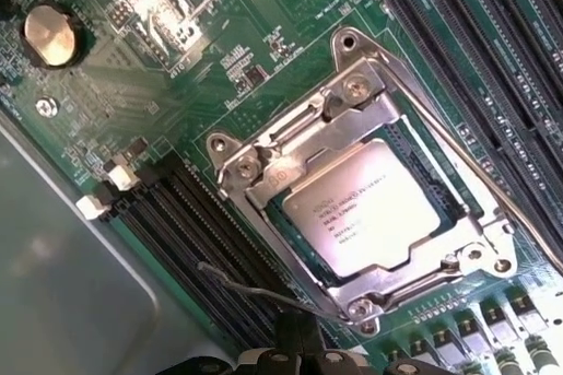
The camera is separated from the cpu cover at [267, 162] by 14.9 cm.
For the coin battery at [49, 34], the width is 2.0 cm.
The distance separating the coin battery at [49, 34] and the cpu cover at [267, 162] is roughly 8.7 cm.
